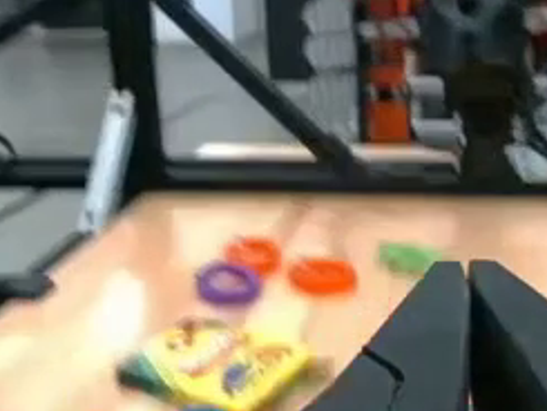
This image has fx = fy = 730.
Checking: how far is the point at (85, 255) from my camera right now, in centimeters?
65.1 centimetres

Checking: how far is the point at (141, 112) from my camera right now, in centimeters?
77.1 centimetres

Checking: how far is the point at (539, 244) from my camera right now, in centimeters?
59.9 centimetres

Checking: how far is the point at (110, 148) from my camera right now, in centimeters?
74.2 centimetres

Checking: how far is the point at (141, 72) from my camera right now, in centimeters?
75.5 centimetres

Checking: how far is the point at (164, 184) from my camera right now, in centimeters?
79.8 centimetres

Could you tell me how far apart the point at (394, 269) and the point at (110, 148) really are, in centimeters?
32.2 centimetres

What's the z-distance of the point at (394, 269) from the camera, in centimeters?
57.6 centimetres

